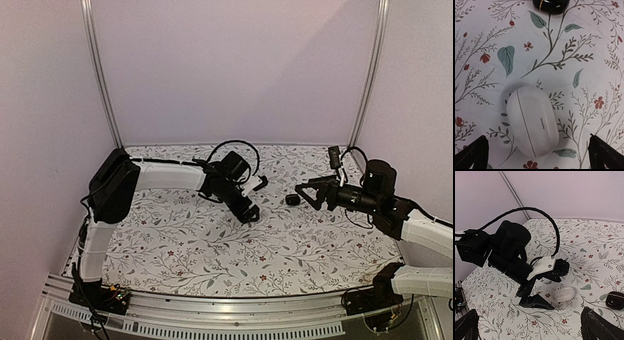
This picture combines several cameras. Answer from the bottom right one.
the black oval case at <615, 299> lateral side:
Right
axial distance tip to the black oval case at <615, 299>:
9.1 cm
